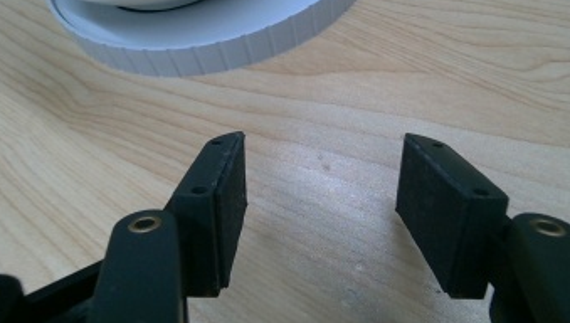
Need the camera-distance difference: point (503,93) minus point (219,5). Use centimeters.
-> -2.4 cm
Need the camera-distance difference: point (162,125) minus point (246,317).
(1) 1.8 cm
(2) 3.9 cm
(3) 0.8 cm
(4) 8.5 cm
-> (2)
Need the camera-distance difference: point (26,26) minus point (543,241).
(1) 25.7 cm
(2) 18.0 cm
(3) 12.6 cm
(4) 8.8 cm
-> (3)
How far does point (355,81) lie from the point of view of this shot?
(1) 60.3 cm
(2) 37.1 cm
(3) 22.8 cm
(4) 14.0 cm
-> (4)
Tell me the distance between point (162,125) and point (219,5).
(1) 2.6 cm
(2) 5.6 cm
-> (2)
